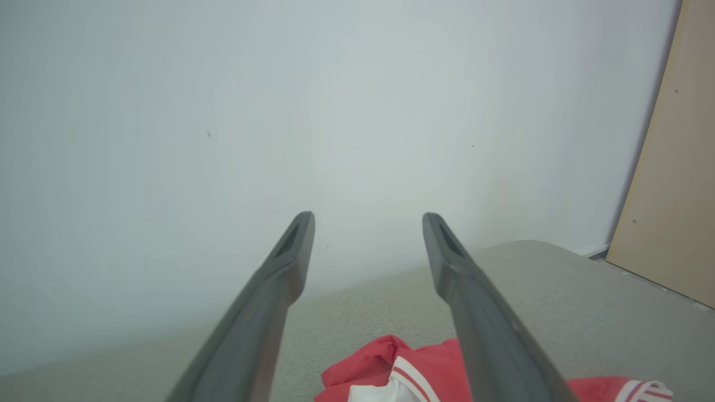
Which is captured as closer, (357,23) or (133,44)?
(133,44)

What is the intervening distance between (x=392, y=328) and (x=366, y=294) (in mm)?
89

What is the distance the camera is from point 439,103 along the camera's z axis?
24.12 inches

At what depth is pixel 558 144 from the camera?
0.85 m

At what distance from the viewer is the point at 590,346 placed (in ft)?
1.13

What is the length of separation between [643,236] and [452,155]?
3.081 ft

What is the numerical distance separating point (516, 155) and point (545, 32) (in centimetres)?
32.9

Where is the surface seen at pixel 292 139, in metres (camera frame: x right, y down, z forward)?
(-0.115, -0.132, 0.491)

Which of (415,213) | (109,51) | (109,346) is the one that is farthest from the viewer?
(415,213)

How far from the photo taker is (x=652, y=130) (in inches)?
37.44

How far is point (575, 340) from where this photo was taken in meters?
0.35

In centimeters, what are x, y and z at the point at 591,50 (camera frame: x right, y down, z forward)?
(74.0, -50.5, 79.5)

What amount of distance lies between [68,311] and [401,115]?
691 millimetres

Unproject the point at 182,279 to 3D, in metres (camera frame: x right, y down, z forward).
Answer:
(-0.308, 0.121, 0.468)

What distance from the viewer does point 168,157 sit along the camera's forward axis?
16.27 inches

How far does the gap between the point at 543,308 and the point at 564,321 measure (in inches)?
1.31

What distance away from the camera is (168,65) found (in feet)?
1.26

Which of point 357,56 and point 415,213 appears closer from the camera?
point 357,56

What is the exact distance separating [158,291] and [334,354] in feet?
1.15

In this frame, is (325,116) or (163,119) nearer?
(163,119)

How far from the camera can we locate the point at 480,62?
62.6 centimetres

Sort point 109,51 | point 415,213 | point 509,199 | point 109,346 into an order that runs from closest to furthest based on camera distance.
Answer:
point 109,51 < point 109,346 < point 415,213 < point 509,199

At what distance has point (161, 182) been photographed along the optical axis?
1.370ft
